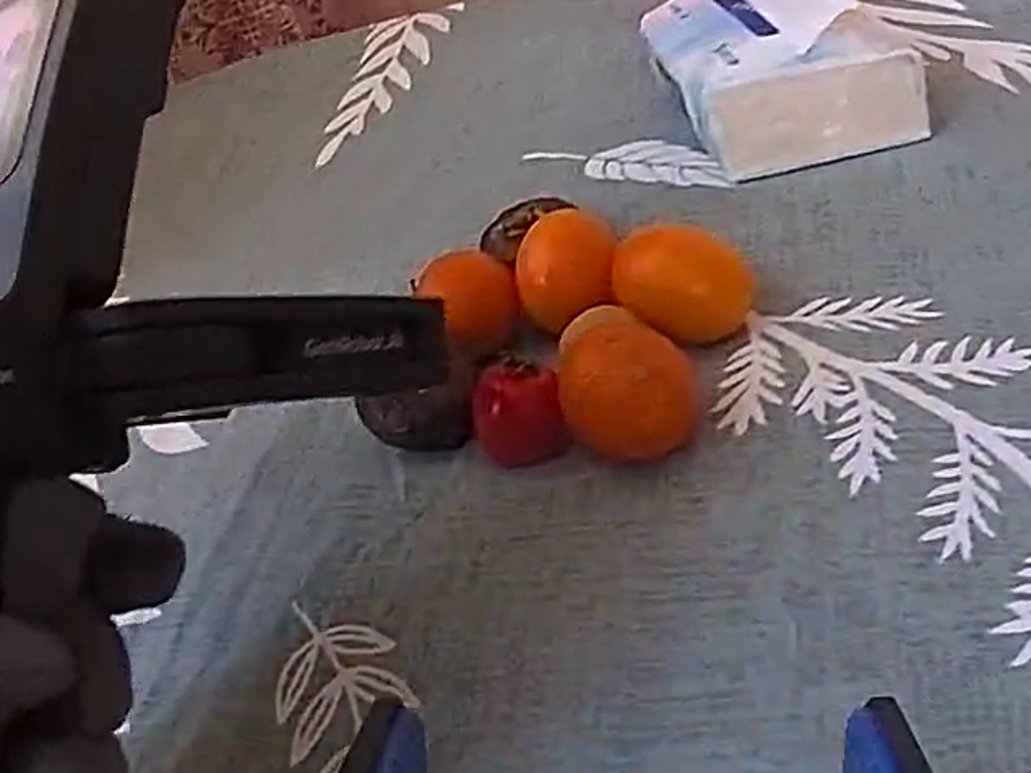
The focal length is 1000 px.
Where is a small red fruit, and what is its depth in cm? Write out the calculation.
Location: (515, 395)
Edge pixels: (505, 355), (529, 465)
Size in the image = sqrt((529 - 505)**2 + (465 - 355)**2) = 113 px
Physical size ~ 3.2 cm
Distance = focal length * physical size / size in the image = 1000 * 3.2 / 113 = 28.3 cm
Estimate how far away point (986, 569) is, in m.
0.226
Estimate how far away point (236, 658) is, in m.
0.253
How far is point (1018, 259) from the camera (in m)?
0.316
